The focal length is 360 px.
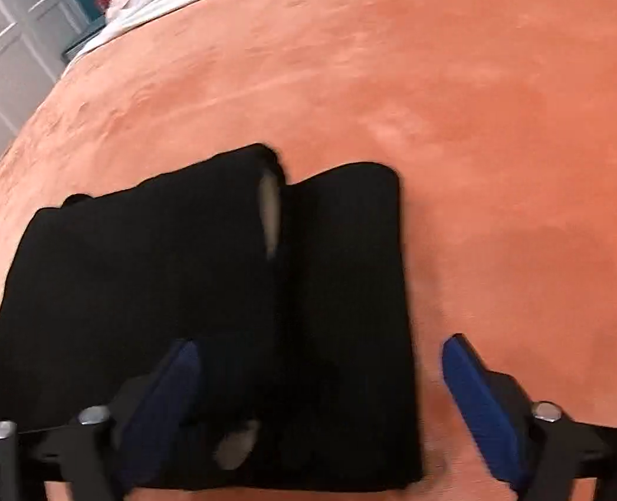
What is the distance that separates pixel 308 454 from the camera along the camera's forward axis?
131 millimetres

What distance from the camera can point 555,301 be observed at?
16.2 centimetres

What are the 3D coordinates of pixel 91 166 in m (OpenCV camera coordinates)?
(-0.279, -0.106, 0.397)

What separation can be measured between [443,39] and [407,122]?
0.153 metres

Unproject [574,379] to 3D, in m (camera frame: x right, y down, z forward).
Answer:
(0.134, 0.067, 0.139)

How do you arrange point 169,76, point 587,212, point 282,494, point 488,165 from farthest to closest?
1. point 169,76
2. point 488,165
3. point 587,212
4. point 282,494

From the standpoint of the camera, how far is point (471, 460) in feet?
0.458

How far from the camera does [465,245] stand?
197mm

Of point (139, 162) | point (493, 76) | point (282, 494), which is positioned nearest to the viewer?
point (282, 494)

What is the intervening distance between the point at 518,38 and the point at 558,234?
25.8 cm

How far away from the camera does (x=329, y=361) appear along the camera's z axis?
0.491 ft

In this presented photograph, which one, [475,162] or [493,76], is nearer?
[475,162]

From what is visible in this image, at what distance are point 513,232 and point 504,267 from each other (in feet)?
0.081

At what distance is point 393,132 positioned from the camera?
26.2 centimetres

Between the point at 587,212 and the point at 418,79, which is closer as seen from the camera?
the point at 587,212

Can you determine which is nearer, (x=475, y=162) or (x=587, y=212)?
(x=587, y=212)

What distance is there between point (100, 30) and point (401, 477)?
203.5 centimetres

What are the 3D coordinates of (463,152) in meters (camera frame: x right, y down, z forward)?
(0.109, -0.069, 0.232)

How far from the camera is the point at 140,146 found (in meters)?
0.376

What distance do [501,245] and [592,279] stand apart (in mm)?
61

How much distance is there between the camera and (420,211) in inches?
8.59

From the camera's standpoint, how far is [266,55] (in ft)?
1.311

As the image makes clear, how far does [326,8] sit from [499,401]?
0.538m
